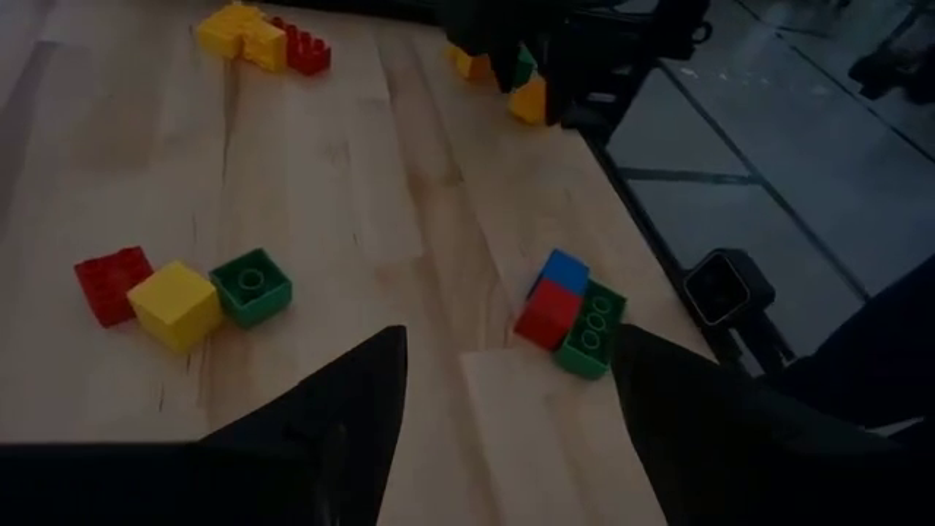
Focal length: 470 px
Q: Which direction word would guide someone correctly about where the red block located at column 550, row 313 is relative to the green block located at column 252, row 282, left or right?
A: right
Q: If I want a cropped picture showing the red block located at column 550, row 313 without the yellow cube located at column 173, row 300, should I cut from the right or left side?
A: left
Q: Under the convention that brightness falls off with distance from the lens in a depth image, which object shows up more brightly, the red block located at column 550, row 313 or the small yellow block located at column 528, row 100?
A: the red block
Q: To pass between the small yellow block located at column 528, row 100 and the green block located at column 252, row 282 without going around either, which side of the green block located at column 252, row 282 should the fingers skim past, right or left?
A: right
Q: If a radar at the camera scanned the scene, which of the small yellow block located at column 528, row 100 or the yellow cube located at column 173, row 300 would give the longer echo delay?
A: the small yellow block
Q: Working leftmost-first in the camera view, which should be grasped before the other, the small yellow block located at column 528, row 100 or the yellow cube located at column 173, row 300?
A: the yellow cube
